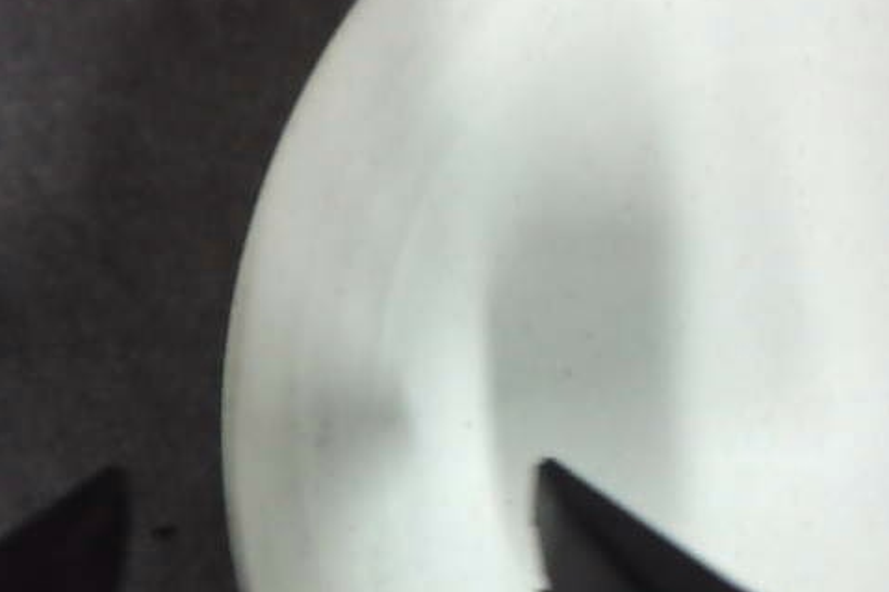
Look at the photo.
> Which way should you move, and how far in each direction, so you point directly at the white plate near column 654, row 210?
A: 55 millimeters to the right / 32 millimeters down
B: 55 millimeters to the left / 32 millimeters up
C: 55 millimeters to the right / 32 millimeters up
D: 55 millimeters to the left / 32 millimeters down
C: 55 millimeters to the right / 32 millimeters up
> Please report the distance between the lens and the white plate near column 654, row 210.
A: 251 millimeters
B: 147 millimeters
B: 147 millimeters
